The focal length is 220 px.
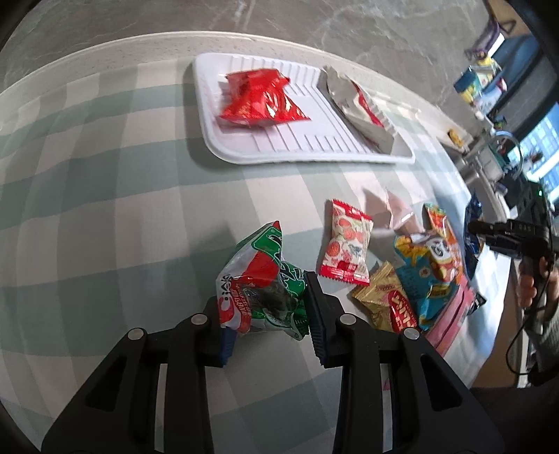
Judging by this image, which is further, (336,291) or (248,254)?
(336,291)

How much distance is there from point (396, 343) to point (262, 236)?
0.079 metres

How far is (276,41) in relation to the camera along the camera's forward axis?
226 millimetres

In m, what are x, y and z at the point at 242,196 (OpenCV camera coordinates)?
(-0.024, -0.021, 0.164)

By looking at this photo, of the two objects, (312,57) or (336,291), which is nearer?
(336,291)

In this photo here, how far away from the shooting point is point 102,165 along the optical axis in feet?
0.439

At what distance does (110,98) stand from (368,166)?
0.324 m

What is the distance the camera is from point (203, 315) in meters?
0.077

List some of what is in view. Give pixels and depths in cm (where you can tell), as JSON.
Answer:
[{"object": "strawberry-print packet", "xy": [346, 250], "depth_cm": 15.7}, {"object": "silver packet", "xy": [356, 108], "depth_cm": 25.0}, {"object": "gold packet", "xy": [388, 300], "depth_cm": 14.1}, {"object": "red packet", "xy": [260, 100], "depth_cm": 16.2}, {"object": "panda packet", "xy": [432, 269], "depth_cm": 14.4}, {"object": "white tray", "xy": [290, 147]}]

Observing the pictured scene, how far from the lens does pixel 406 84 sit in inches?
14.14

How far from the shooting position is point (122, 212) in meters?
0.127

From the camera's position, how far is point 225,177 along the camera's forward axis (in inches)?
6.56

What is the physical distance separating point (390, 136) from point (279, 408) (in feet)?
0.981

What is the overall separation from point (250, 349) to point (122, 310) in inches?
3.34

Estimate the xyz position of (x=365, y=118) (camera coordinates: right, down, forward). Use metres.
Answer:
(0.126, -0.143, 0.249)

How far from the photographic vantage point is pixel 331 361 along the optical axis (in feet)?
0.210

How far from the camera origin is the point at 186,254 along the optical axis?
132mm

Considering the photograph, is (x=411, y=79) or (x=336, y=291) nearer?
(x=336, y=291)
